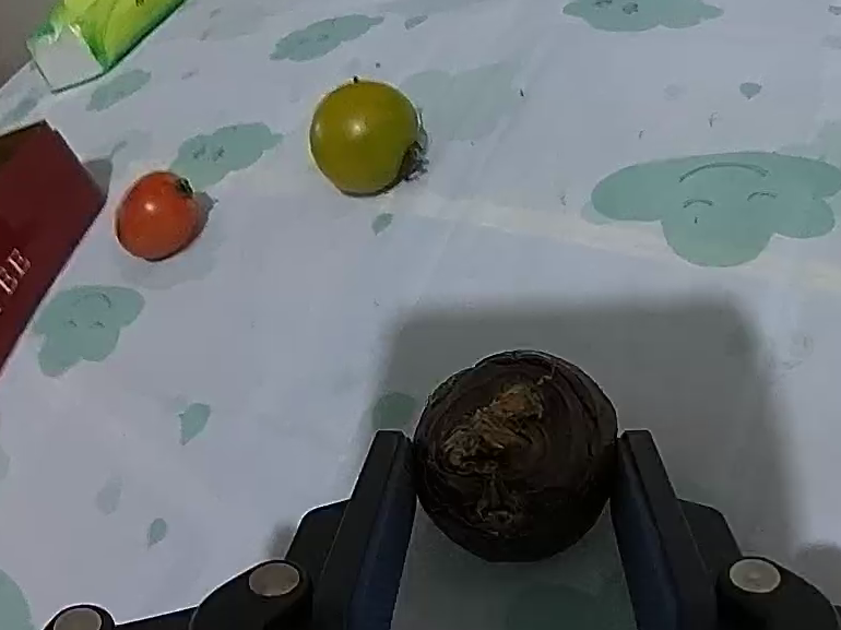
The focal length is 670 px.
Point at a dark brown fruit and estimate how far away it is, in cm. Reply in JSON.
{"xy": [512, 436], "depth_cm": 10.9}
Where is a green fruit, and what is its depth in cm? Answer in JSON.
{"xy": [366, 126], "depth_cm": 20.0}
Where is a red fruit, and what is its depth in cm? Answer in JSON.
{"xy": [161, 214], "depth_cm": 21.7}
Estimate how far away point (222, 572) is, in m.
0.138
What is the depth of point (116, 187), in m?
0.287
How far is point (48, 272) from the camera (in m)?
0.246
